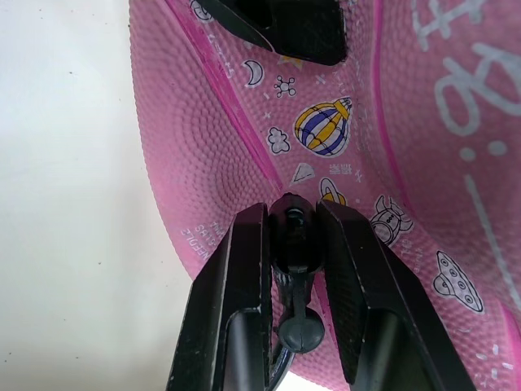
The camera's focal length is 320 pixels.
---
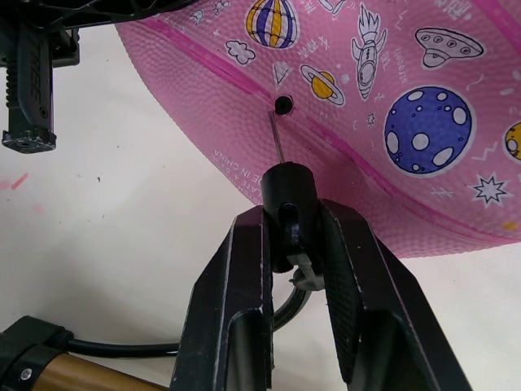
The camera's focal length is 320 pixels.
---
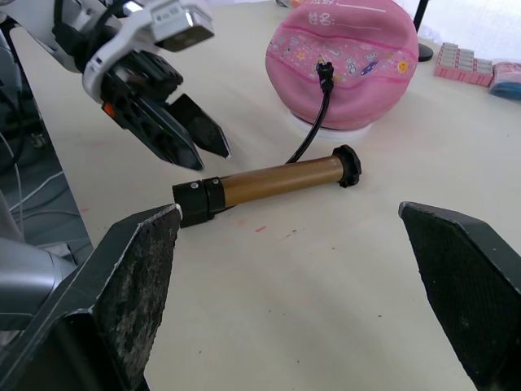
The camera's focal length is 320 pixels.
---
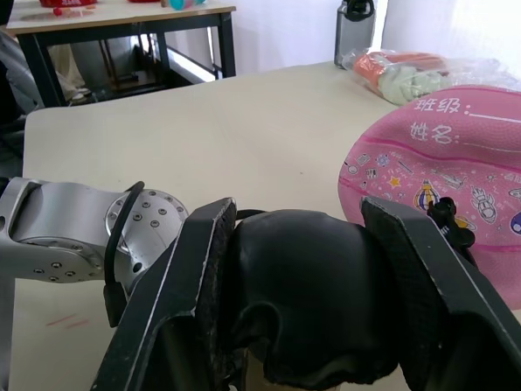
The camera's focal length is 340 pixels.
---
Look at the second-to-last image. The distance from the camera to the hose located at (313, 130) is 13 inches.
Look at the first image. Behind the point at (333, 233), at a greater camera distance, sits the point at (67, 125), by 1 inch.
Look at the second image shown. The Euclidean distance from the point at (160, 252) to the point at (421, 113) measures 6 inches.
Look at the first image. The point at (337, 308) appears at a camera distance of 3 inches.
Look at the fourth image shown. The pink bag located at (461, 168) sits 9 inches from the camera.
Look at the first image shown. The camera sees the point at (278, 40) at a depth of 3 inches.
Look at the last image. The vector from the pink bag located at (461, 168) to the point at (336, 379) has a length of 9 inches.
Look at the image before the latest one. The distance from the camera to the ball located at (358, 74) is 14 inches.
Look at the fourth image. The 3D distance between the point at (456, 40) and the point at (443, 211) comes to 26 inches.
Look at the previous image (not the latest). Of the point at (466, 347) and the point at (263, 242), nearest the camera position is the point at (466, 347).
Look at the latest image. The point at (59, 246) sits 8 inches from the camera.
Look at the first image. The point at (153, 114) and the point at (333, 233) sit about 3 inches from each other.
